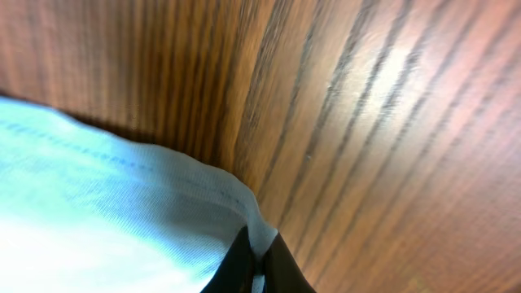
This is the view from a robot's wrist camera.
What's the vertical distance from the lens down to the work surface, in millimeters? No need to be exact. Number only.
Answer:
78
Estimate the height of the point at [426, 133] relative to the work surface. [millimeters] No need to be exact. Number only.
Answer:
0
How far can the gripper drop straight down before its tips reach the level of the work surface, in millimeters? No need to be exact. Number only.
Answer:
16
